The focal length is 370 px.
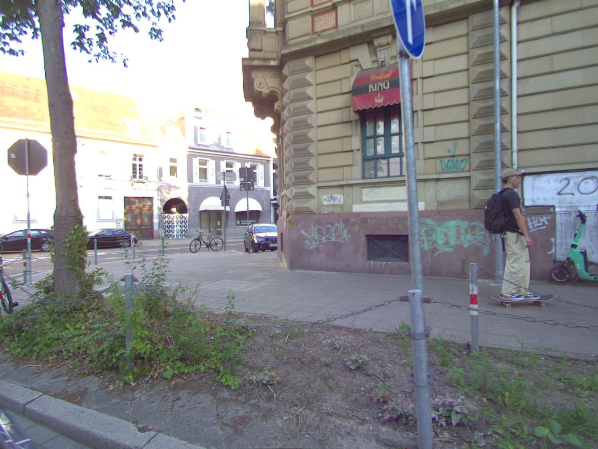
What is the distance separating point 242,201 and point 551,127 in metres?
33.4

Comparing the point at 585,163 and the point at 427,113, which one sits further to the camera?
the point at 585,163

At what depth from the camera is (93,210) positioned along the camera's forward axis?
29.4 meters

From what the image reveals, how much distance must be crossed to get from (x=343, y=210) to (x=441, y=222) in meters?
2.10

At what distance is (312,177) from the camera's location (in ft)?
28.2

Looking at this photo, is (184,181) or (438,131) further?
(184,181)

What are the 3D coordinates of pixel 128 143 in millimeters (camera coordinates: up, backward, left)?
(6648, -31138, 14450)

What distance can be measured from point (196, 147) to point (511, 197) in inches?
1318

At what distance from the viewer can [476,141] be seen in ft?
23.3

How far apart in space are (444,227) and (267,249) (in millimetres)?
10322

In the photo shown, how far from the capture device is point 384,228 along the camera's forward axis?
7.84 meters

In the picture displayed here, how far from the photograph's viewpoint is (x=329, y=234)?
27.7 feet

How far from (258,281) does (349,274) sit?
1.96 meters

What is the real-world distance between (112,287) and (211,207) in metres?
27.8

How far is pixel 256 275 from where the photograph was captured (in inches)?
326

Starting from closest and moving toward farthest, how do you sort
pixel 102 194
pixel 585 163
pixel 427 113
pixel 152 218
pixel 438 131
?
pixel 427 113 → pixel 585 163 → pixel 438 131 → pixel 102 194 → pixel 152 218

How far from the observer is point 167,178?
33375 millimetres

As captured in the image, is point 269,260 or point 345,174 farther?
point 269,260

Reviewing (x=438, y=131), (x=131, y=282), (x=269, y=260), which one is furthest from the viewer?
(x=269, y=260)

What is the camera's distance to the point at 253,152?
40.1 metres

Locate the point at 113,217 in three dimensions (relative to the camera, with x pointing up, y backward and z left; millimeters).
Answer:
(552, -30400, 15376)

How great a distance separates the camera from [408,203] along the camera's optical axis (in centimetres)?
774

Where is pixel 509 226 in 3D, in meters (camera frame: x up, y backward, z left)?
(-0.03, -5.10, -2.83)
